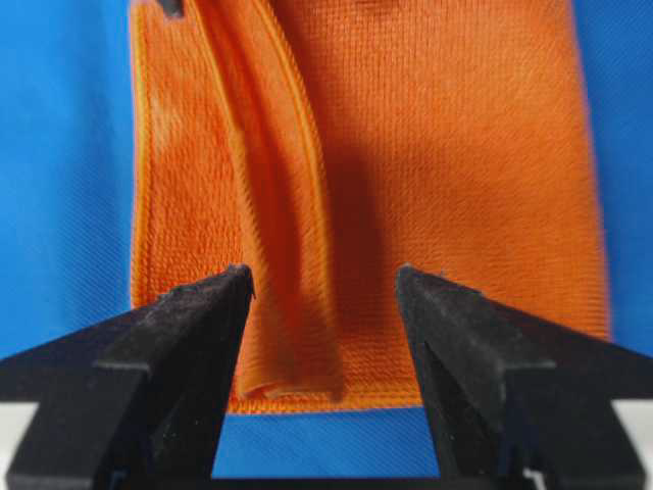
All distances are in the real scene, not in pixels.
dist the spot at pixel (213,232) to the spot at pixel (534,224)?
approximately 100 millimetres

Need depth of the spot at pixel (201,429) from the camera.
approximately 120 millimetres

camera to the spot at pixel (160,369) distance pls
approximately 91 millimetres

